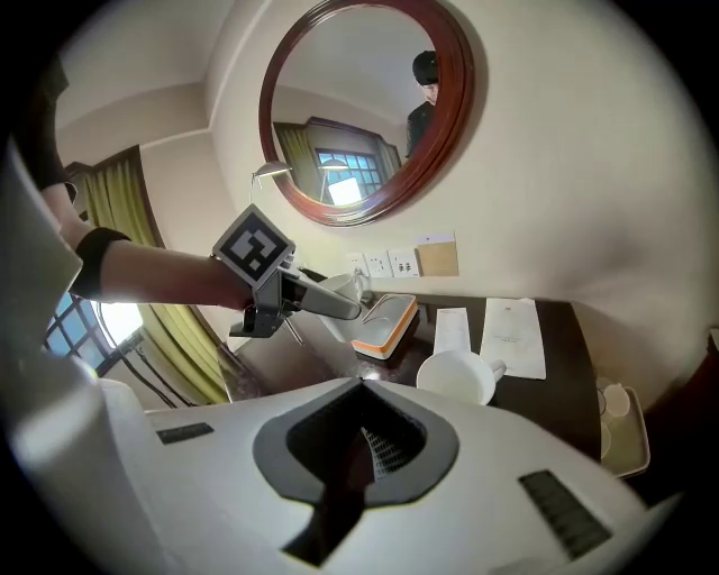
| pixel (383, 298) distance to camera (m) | 0.471 |
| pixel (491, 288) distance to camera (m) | 0.365 |
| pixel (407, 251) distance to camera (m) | 0.460 |
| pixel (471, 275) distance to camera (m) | 0.386 |
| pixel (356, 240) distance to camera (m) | 0.562 |
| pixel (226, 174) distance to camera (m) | 0.940 |
